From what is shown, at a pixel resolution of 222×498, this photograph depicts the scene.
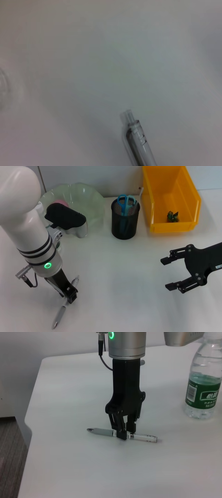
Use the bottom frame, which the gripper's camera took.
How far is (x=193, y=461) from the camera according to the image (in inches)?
14.67

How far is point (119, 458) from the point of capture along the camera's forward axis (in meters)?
0.385

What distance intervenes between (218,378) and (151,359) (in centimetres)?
36.1

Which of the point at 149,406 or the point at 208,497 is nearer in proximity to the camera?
the point at 208,497

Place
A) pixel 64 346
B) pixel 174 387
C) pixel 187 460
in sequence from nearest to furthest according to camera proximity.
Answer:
pixel 187 460 < pixel 174 387 < pixel 64 346

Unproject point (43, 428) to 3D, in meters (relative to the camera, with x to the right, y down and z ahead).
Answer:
(-0.141, 0.027, 0.467)

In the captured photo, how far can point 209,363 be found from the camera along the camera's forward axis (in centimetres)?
40.0

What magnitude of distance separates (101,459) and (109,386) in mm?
266

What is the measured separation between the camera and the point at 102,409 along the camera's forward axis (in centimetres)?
51.5

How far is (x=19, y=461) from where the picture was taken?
146.1cm

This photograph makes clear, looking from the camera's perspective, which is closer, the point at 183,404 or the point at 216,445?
the point at 216,445

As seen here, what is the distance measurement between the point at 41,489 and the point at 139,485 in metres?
0.149

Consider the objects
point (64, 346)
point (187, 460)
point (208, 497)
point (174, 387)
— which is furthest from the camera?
point (64, 346)

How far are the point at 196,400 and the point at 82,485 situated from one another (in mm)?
268

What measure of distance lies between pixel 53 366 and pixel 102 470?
0.473 metres

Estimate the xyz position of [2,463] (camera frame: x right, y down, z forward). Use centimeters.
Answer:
(-69.6, 31.2, 144.9)

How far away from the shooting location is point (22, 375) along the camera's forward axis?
829 mm

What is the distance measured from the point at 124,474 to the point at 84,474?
2.57 inches

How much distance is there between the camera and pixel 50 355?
808 millimetres

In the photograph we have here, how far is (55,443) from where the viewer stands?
425 millimetres

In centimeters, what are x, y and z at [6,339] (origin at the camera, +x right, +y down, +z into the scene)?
(-34.5, -25.1, 74.6)

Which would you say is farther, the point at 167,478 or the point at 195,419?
the point at 195,419

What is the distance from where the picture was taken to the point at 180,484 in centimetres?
33.5
